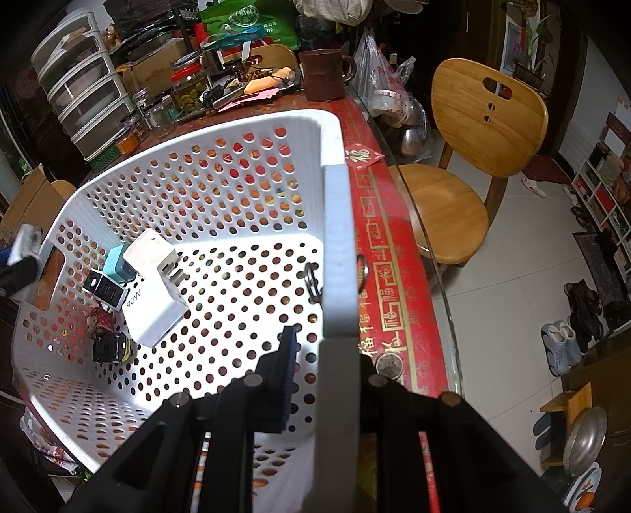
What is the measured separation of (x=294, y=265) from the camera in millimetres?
221

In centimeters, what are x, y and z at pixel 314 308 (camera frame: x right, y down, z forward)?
(0.1, 3.1, 20.0)

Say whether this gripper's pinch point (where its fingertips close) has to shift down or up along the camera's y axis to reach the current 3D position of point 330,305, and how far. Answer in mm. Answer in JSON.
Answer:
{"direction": "up", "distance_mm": 26}

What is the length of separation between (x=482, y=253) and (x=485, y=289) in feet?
0.673

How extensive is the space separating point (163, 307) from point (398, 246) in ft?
0.752

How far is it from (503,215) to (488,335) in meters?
0.798

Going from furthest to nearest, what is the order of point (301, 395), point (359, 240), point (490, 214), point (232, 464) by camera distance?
1. point (490, 214)
2. point (359, 240)
3. point (301, 395)
4. point (232, 464)

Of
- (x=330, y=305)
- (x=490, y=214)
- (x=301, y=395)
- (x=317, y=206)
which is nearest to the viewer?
(x=330, y=305)

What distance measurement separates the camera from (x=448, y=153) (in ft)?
2.643

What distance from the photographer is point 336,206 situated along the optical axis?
0.089m

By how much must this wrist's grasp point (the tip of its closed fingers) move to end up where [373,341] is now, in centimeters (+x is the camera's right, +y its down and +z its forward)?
(4.7, 2.0, 5.4)

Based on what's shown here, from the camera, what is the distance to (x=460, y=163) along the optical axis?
1303mm

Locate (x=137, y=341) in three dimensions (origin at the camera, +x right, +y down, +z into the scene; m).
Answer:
(-0.169, 0.067, 0.180)

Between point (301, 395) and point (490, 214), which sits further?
point (490, 214)

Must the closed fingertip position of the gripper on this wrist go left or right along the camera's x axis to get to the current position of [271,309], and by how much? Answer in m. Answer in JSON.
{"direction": "left", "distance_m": 0.038}

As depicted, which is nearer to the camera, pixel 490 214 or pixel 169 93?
pixel 169 93

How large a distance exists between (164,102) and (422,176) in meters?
0.862

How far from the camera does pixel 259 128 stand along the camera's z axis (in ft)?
0.539

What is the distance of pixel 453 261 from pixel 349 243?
66.0cm

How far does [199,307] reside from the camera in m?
0.214

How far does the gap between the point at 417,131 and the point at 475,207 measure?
0.363 metres

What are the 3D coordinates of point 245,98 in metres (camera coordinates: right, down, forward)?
(-0.166, -0.423, 0.468)

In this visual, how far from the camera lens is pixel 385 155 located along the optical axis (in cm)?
30.7

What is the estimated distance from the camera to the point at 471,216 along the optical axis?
0.660 m

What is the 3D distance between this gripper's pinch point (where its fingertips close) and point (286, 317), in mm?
77

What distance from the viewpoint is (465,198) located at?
700mm

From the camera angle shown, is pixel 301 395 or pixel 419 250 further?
pixel 419 250
